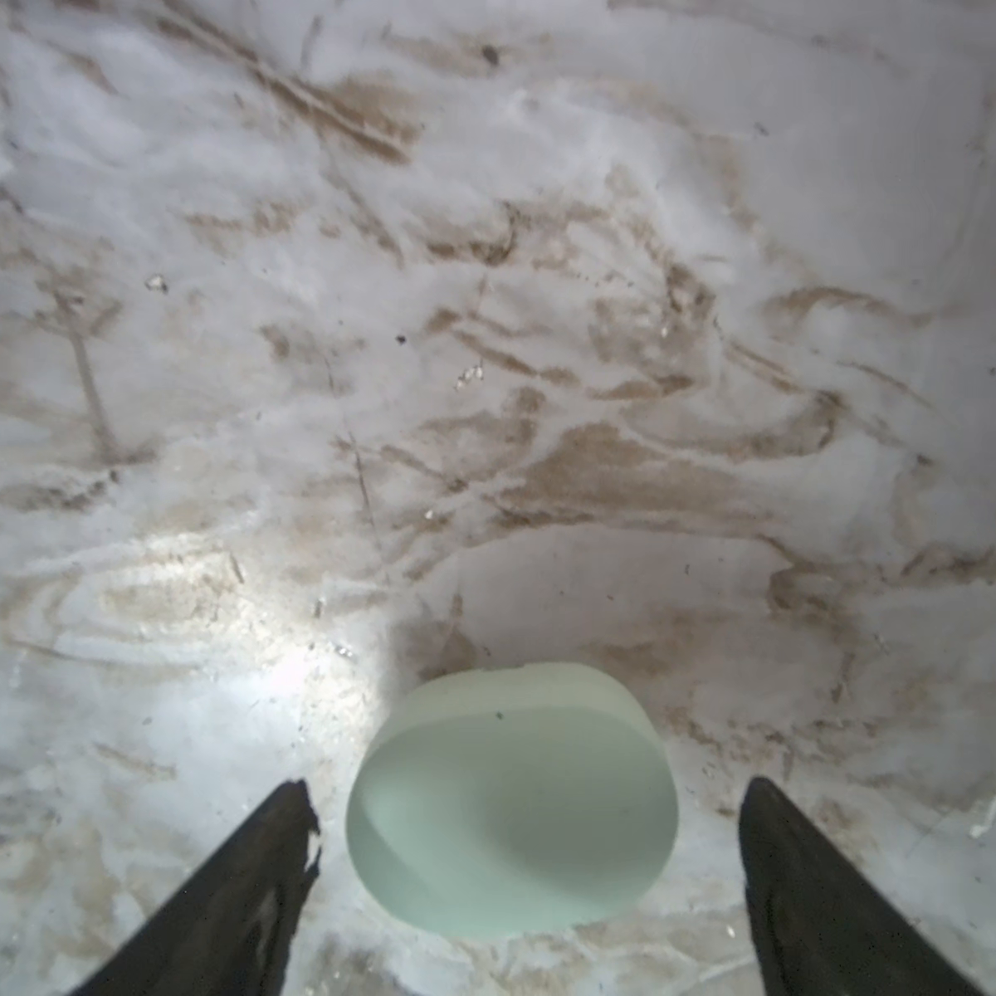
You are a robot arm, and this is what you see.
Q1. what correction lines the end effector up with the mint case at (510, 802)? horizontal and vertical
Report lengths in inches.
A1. Go 0.1 in left and 0.1 in up.

